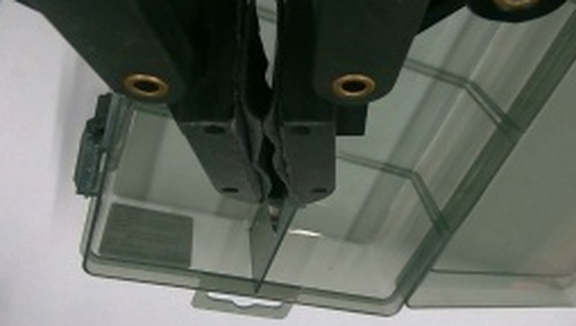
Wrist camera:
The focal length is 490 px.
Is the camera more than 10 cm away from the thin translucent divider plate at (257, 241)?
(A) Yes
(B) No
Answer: A
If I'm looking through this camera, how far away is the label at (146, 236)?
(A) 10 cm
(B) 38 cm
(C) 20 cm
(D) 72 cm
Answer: C
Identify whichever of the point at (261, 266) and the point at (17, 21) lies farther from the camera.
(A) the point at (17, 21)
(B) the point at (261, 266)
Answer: B
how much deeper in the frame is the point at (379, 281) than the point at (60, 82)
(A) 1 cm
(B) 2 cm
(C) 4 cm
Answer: C
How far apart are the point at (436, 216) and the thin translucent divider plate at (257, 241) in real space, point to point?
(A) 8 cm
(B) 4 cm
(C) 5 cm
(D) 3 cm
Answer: A
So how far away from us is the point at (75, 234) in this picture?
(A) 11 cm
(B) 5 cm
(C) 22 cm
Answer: C
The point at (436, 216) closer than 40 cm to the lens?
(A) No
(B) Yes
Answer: B
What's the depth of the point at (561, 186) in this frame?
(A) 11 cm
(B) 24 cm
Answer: B
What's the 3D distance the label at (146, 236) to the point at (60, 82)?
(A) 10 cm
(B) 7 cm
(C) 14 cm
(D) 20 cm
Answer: B
